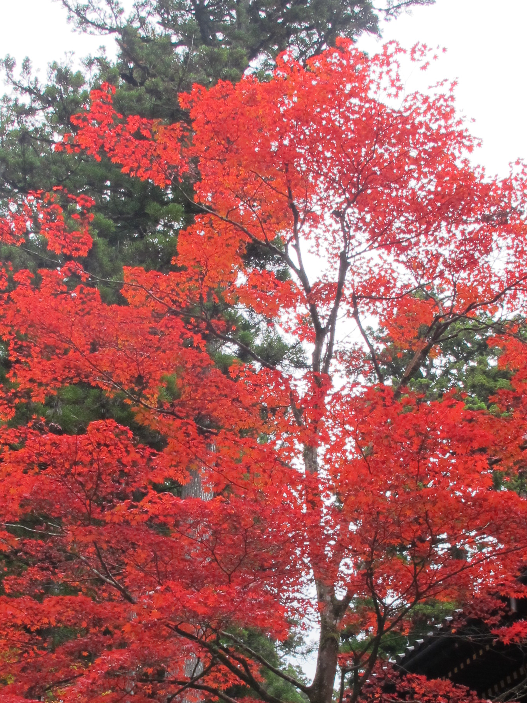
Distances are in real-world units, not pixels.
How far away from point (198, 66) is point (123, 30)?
2.41m

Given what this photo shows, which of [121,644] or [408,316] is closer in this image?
[121,644]

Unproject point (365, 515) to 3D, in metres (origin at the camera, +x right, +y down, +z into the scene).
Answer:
(0.75, 1.21, 7.17)

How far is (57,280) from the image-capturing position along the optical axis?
36.4 feet

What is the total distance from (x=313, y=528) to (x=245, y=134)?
4240mm

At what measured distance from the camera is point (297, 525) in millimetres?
7570

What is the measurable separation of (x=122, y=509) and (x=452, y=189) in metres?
4.35

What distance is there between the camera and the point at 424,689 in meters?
10.2

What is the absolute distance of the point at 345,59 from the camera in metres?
9.78

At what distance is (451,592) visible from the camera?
27.1 feet

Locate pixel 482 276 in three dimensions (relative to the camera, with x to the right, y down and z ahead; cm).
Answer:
(205, -68, 960)

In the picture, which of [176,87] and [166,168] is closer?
[166,168]

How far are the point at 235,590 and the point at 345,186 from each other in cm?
418

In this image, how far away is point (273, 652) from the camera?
64.4 feet

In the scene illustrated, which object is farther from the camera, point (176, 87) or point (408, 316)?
point (176, 87)

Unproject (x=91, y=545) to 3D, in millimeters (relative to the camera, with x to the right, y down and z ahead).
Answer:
(-1557, 1752, 8621)

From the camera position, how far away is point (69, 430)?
1670 centimetres

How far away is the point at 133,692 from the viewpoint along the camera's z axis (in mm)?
7760

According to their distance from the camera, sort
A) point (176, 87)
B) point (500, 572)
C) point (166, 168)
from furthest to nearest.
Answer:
1. point (176, 87)
2. point (166, 168)
3. point (500, 572)

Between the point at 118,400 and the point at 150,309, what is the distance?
24.6 ft

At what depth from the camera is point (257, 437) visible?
9.77 metres

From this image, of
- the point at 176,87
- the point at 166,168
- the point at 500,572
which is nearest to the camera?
the point at 500,572

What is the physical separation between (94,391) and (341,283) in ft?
29.5
